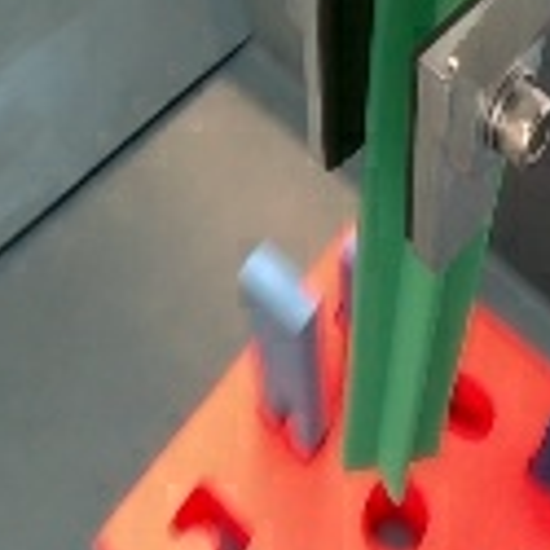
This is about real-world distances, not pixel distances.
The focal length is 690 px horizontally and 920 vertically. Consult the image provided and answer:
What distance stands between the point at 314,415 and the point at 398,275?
0.196 meters

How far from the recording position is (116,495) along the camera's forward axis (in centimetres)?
45.2

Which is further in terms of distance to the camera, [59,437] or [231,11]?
[231,11]

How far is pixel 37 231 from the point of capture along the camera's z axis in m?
0.556

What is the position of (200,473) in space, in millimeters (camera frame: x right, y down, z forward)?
(-42, 85, 397)

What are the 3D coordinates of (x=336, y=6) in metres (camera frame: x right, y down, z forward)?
(0.013, -0.041, 0.140)

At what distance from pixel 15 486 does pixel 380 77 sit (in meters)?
0.388

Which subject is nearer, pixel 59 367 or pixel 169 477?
pixel 169 477

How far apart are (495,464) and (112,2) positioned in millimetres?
410

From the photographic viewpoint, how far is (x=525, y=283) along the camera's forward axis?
0.492 metres

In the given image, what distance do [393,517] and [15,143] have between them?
356 mm

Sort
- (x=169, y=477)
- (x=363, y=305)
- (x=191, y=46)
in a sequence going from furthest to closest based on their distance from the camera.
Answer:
(x=191, y=46) → (x=169, y=477) → (x=363, y=305)

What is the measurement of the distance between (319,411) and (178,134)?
280mm

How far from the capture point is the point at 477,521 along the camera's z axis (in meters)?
0.367

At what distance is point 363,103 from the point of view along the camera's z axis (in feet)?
0.519

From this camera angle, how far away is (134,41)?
1.938 ft

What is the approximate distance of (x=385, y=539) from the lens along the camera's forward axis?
0.409 m

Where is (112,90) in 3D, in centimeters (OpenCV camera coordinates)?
(-13.0, -11.2, 58.3)

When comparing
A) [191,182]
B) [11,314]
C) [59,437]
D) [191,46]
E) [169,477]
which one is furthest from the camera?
[191,46]

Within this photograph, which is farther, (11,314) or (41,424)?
(11,314)

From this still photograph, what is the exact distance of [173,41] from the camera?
0.604 meters

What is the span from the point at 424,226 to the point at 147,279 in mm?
404

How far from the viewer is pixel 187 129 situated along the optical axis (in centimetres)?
59.2
